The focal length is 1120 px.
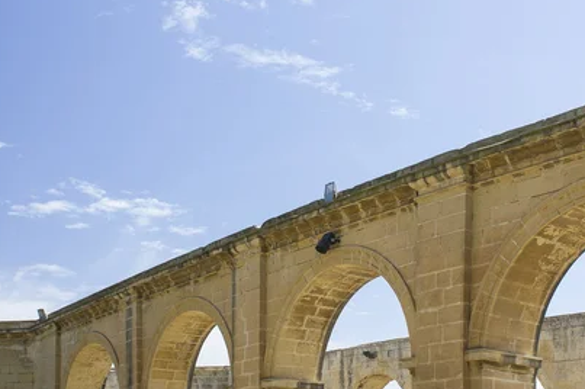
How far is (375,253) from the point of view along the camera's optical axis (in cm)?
1271

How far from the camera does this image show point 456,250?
11188 millimetres

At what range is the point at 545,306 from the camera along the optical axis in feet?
36.3

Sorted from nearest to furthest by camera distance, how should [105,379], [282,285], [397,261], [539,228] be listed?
[539,228] → [397,261] → [282,285] → [105,379]

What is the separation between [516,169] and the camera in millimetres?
10675

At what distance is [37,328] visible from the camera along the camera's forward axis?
2414 cm

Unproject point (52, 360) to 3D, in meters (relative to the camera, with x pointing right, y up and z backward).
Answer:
(-4.96, -3.44, -23.18)

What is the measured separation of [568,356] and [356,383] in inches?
246

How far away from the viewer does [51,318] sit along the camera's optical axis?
23.2 m

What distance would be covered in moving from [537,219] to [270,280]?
536 centimetres

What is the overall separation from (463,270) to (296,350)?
4.20 m

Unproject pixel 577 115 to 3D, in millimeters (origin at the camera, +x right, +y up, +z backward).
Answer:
(2484, 691, -9790)

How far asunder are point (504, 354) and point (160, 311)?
28.0 feet

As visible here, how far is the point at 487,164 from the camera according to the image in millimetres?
11029

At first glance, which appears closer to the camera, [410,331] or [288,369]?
[410,331]

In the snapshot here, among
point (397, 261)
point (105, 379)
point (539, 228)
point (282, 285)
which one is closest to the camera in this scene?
point (539, 228)

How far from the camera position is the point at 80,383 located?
74.4ft

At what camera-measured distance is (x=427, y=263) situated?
11.6 m

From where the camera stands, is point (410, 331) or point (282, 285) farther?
point (282, 285)

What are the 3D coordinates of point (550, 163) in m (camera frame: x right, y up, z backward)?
(2.37, 0.29, -10.28)

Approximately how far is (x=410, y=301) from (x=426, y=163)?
149 centimetres

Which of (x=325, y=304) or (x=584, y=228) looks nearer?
(x=584, y=228)

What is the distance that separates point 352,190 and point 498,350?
3030mm
